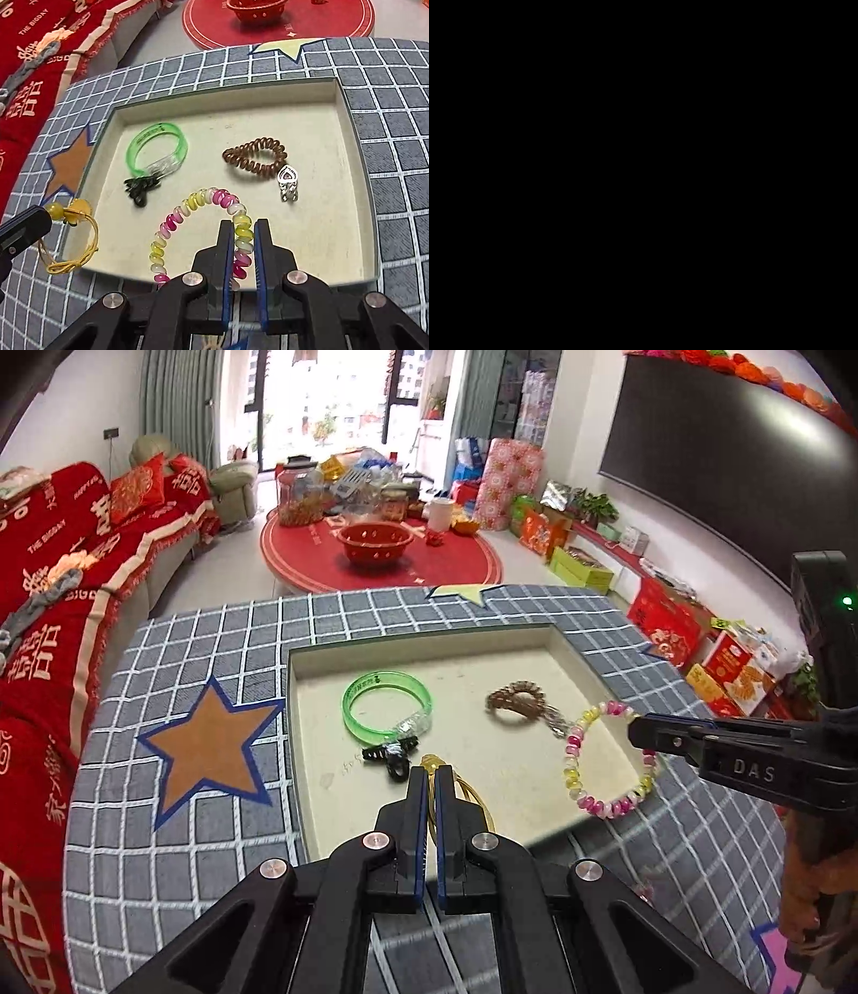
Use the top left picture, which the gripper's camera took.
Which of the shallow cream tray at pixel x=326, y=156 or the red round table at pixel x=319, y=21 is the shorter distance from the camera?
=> The shallow cream tray
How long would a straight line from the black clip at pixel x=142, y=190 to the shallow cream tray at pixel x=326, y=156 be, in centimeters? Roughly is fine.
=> Roughly 19 cm
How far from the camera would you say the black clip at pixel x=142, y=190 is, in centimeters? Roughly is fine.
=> Roughly 27 cm
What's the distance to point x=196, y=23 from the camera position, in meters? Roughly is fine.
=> Roughly 0.76 m
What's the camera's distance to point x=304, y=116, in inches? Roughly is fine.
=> Roughly 11 in
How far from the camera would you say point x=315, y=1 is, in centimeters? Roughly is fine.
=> Roughly 64 cm
